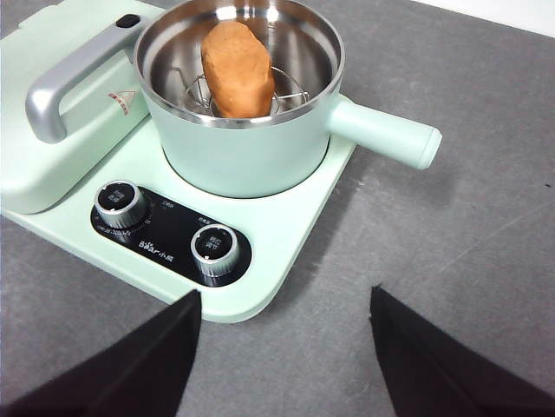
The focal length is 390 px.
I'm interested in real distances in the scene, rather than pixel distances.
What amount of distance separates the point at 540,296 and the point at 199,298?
1.098ft

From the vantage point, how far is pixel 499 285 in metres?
0.347

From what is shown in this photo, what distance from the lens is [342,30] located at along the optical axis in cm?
57.1

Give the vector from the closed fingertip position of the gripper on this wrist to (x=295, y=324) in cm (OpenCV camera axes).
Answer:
(0.8, 6.7, 20.0)

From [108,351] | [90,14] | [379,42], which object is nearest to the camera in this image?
[108,351]

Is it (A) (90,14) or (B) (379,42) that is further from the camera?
(B) (379,42)

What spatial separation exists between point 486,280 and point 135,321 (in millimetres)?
305

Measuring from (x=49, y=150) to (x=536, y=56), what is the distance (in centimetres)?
60.9

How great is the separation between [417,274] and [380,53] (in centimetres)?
33.2

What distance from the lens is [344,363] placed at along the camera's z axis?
1.008 feet

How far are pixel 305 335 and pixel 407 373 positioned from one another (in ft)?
0.774

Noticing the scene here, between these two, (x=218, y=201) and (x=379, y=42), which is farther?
(x=379, y=42)

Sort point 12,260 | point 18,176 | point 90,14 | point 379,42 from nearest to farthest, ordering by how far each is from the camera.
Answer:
point 18,176 < point 12,260 < point 90,14 < point 379,42

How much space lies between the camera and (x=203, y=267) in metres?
0.275

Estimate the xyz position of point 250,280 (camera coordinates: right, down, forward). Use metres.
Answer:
(-0.025, 0.053, 0.284)

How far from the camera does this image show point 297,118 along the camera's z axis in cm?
26.8

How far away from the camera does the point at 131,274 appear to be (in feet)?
0.929

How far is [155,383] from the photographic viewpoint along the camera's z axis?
8.9cm

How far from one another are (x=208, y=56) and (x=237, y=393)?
0.255 meters

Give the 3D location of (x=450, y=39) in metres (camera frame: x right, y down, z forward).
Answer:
(0.238, -0.240, 0.564)

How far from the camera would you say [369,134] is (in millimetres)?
292

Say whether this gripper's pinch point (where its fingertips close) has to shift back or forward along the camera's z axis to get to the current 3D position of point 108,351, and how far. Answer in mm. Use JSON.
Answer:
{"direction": "back", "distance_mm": 39}

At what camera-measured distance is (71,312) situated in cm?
32.4

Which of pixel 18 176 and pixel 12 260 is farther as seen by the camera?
pixel 12 260

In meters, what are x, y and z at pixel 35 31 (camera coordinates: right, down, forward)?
(-0.251, -0.177, 0.393)

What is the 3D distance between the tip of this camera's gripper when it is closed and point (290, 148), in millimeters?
183

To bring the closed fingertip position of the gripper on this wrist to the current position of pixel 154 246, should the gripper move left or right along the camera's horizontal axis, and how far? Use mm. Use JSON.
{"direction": "left", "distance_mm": 99}
